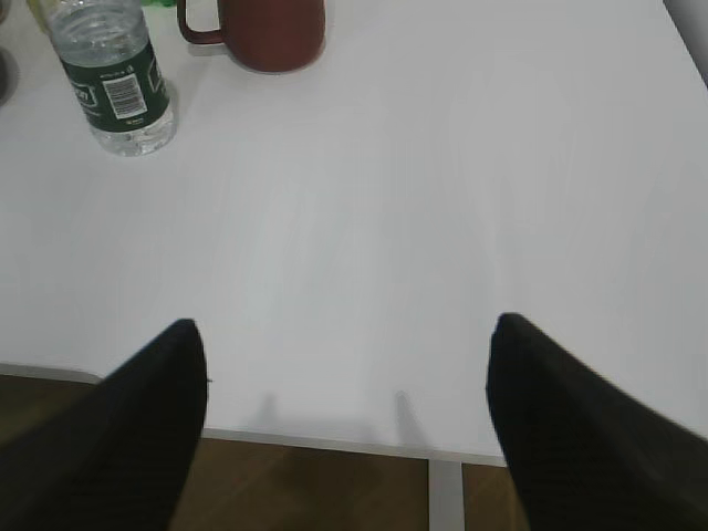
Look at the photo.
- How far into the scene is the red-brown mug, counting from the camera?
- Approximately 37.3 cm
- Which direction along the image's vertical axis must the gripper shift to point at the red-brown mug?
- Up
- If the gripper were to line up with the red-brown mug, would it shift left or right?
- Left
